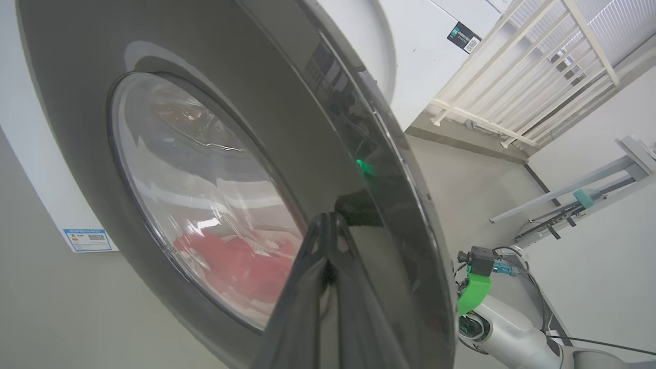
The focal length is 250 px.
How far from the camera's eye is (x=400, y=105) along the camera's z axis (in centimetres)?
42.3

